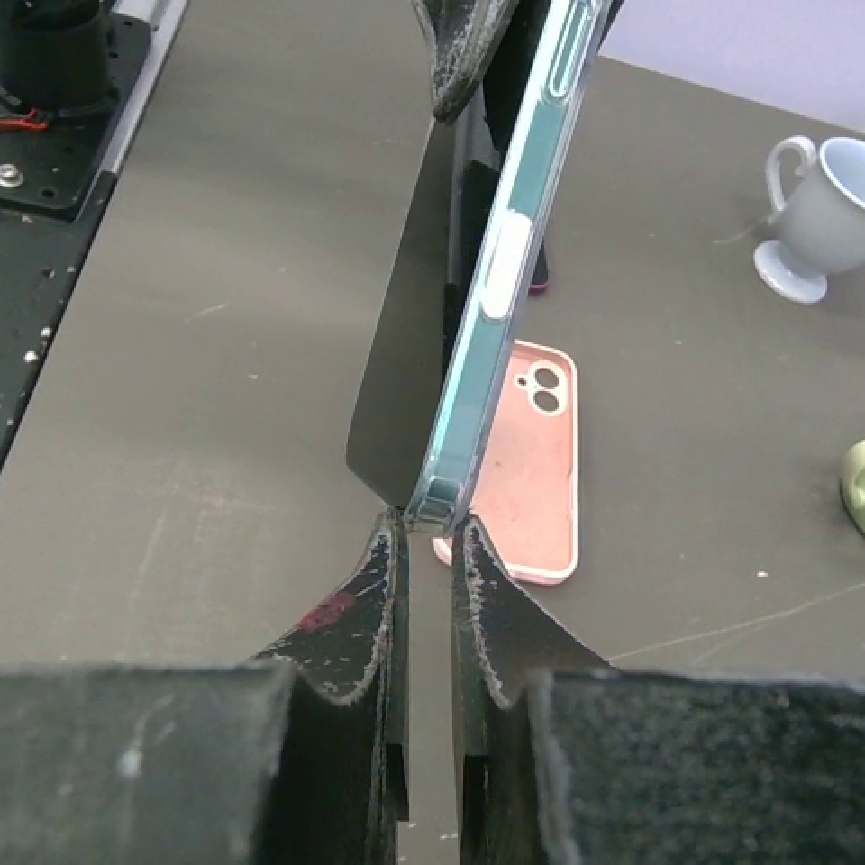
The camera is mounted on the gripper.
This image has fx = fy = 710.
the phone at column 527, row 482 lateral position vs fingertips:
43 mm to the right
forward reach from the fingertips to the phone at column 527, row 482:
153 mm
